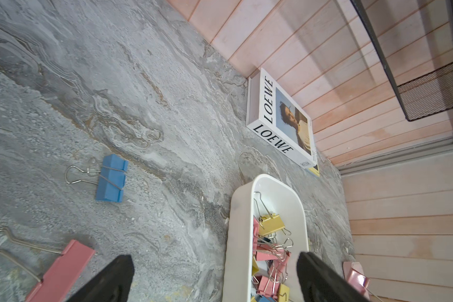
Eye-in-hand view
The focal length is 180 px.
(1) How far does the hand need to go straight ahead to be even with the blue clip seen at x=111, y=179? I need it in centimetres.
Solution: 11.0 cm
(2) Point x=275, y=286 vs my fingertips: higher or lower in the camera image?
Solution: Lower
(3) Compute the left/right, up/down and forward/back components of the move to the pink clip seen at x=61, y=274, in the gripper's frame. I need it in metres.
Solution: 0.142 m left, then 0.073 m down, then 0.038 m forward
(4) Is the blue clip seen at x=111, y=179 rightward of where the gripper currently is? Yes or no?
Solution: No
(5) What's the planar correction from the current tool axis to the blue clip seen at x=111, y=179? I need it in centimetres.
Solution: 12.1 cm left, then 2.2 cm down
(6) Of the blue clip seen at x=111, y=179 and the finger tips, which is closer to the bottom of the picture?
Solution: The finger tips
